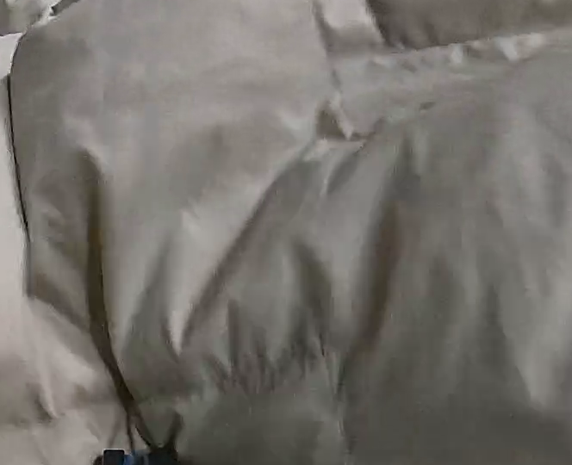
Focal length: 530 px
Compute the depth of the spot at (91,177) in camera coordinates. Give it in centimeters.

12.6 centimeters

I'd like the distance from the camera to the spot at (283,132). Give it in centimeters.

12.4 centimeters

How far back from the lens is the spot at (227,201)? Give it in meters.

0.119 meters

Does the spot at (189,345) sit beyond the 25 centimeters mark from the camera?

no

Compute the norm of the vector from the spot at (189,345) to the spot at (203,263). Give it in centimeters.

1.8 centimeters

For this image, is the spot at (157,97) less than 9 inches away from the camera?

yes

